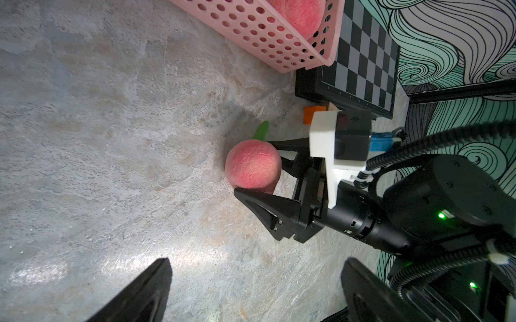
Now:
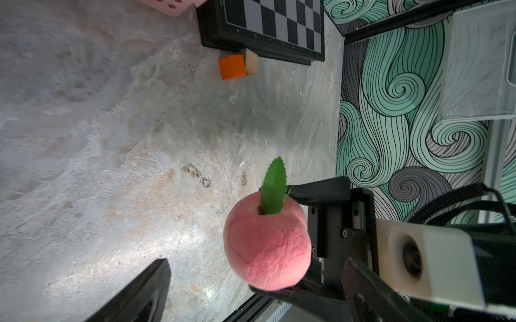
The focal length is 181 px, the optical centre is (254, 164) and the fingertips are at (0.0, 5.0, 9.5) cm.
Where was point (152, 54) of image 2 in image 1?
[261, 98]
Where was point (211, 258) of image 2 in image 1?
[261, 285]
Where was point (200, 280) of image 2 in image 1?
[248, 304]
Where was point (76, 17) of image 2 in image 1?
[225, 69]
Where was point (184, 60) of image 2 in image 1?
[280, 105]
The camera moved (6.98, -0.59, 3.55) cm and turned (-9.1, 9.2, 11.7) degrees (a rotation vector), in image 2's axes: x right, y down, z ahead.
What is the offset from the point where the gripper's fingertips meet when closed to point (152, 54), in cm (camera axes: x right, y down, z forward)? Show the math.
Match in image 1: (261, 98)
Lens distortion: small
Corrected for the turn = (261, 98) rotated by (9.1, -9.2, -11.7) degrees = (213, 65)
Shift in x = 213 - 152 = 61 px
Pixels from centre = 213 - 254 = -41 px
Depth = (focal length * move right - pixels from centre * move ahead) / shift = (181 * 6.98 - (-41) * 3.55) / 61 = (1263.38 - (-145.55)) / 61 = 1408.93 / 61 = 23.1 cm
Right of the camera ≈ -13.0 cm
Down from the camera ≈ -13.2 cm
From the fingertips = (right, down, depth) - fingertips = (-13.0, -13.2, 23.1) - (0.0, 5.0, 9.5) = (-13.0, -18.2, 13.6) cm
Between the fingers? no
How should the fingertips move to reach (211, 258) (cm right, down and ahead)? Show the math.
Match in image 1: (261, 285)
Lens distortion: small
Corrected for the turn = (261, 285) rotated by (9.1, -9.2, -11.7) degrees = (252, 246)
Shift in x = 252 - 211 = 41 px
Pixels from centre = 252 - 254 = -2 px
Depth = (focal length * move right - pixels from centre * move ahead) / shift = (181 * 6.98 - (-2) * 3.55) / 41 = (1263.38 - (-7.1)) / 41 = 1270.48 / 41 = 31.0 cm
Right of the camera ≈ -7.4 cm
Down from the camera ≈ 15.2 cm
From the fingertips = (right, down, depth) - fingertips = (-7.4, 15.2, 31.0) - (0.0, 5.0, 9.5) = (-7.4, 10.2, 21.5) cm
Between the fingers? no
